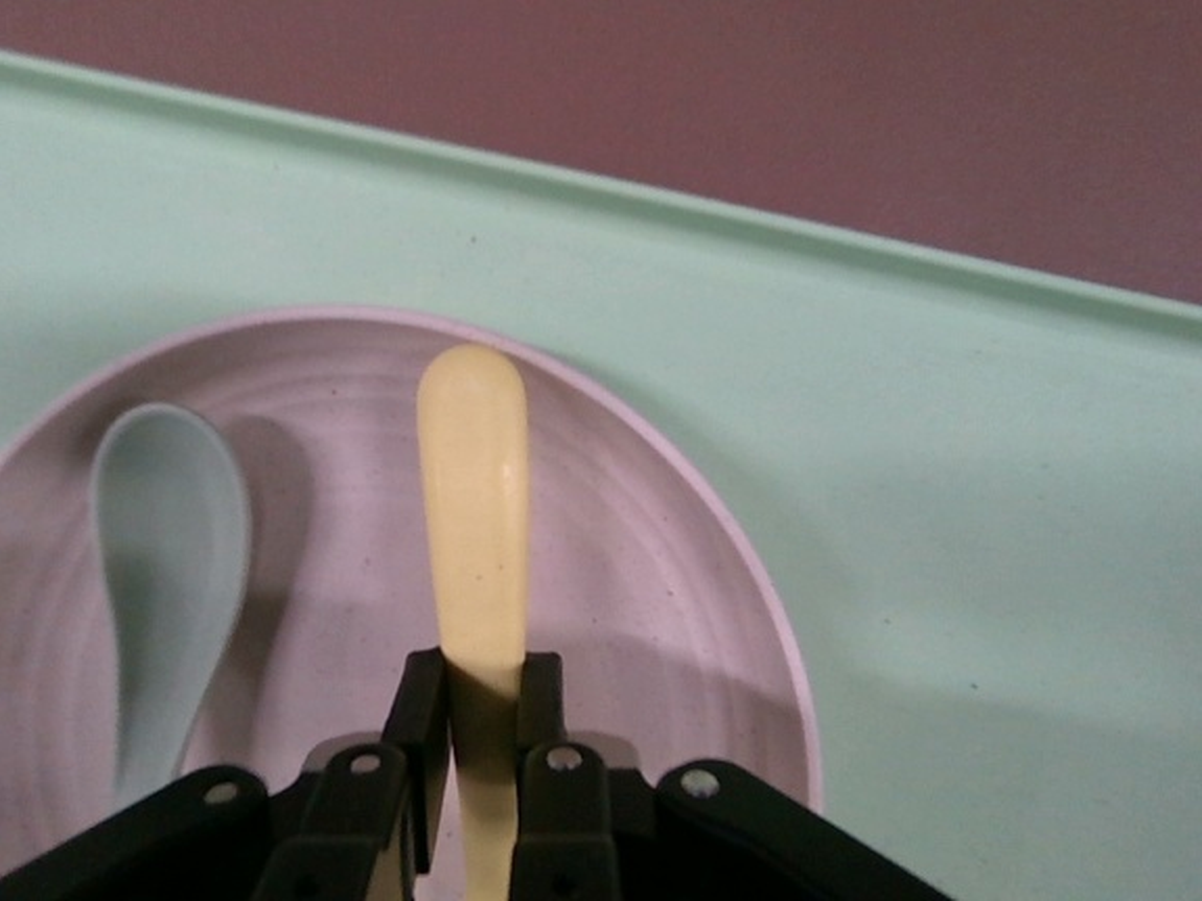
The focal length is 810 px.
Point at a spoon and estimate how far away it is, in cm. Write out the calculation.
Location: (168, 483)
Edge pixels: (163, 403), (188, 735)
Size in the image = √((188 - 163)² + (735 - 403)²) = 333 px
Physical size ≈ 7.4 cm
Distance from the camera = focal length · physical size / size in the image = 810 · 7.4 / 333 = 18.0 cm
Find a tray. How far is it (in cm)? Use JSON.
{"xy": [948, 446], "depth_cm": 18.4}
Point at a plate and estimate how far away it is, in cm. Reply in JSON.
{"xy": [651, 592], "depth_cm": 18.6}
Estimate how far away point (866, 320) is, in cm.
18.5
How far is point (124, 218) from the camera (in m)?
0.196
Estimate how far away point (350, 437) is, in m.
0.190
